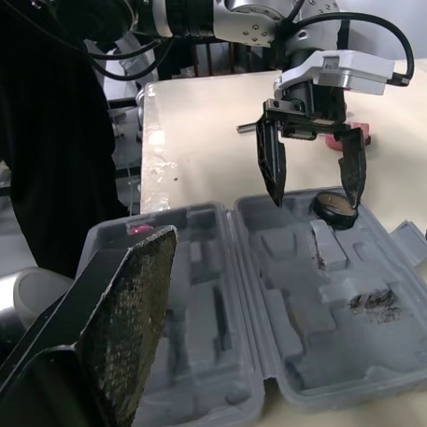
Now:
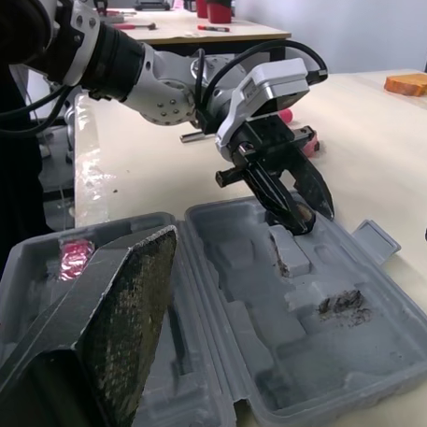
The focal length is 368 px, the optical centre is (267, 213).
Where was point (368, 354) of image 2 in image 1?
[393, 350]
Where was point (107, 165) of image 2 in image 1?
[170, 153]
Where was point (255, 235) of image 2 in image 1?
[298, 228]
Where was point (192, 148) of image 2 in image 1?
[246, 139]
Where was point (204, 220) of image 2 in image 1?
[251, 210]
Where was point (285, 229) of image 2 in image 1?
[326, 224]
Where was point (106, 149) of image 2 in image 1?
[169, 137]
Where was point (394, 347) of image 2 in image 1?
[419, 346]
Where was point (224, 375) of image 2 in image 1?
[258, 355]
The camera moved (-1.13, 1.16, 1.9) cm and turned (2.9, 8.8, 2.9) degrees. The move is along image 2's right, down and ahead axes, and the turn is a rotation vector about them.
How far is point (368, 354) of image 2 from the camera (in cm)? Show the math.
Match in image 1: (393, 350)
Lens distortion: small
With the camera's turn undone = (393, 350) rotated by (-2.9, -8.8, -2.9) degrees = (341, 360)
Parallax in x = 341 − 368 = -27 px
Pixels from centre = 341 − 267 = 74 px
Depth = (focal length × move right − pixels from centre × move ahead) ÷ parallax = (368 × (-1.13) − 74 × 1.9) ÷ (-27) = (-415.84 − 140.6) ÷ (-27) = -556.44 ÷ (-27) = 20.6 cm
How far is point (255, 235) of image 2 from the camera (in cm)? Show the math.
Match in image 1: (298, 228)
Lens distortion: small
With the camera's turn undone = (298, 228) rotated by (-2.9, -8.8, -2.9) degrees = (243, 247)
Parallax in x = 243 − 255 = -12 px
Pixels from centre = 243 − 267 = -24 px
Depth = (focal length × move right − pixels from centre × move ahead) ÷ parallax = (368 × (-1.13) − (-24) × 1.9) ÷ (-12) = (-415.84 − (-45.6)) ÷ (-12) = -370.24 ÷ (-12) = 30.9 cm
